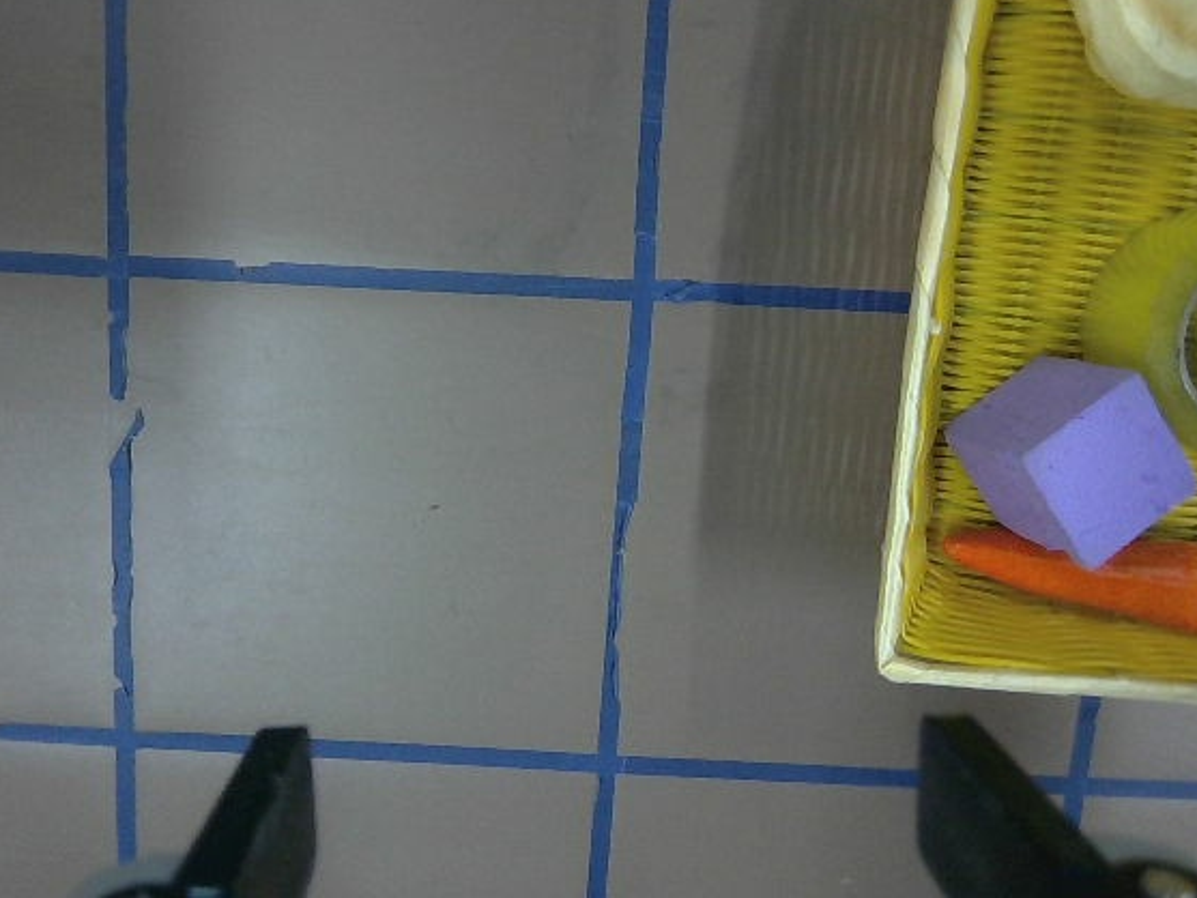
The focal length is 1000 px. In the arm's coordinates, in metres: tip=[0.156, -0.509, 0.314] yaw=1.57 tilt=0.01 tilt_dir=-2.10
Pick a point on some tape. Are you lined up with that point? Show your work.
Tape: at (1148, 286)
Spot straight below the gripper: (569, 441)
Offset right in the image: about 0.244 m
Offset up in the image: about 0.066 m
Image right, in the arm's axes = (cos(yaw), sin(yaw)) = (cos(1.57), sin(1.57)) = (0.001, 1.000)
Image up, in the arm's axes = (-sin(yaw), cos(yaw)) = (-1.000, 0.001)
Move = offset right * image right + offset up * image up = 0.244 * (0.001, 1.000) + 0.066 * (-1.000, 0.001) = (-0.066, 0.244) m
Target = tip + move = (0.156, -0.509) + (-0.066, 0.244) = (0.090, -0.265) m
Length of the move = sqrt((-0.066)^2 + 0.244^2) = 0.253 m
Lined up (within 0.02 m)? 0.253 >= 0.02, so no
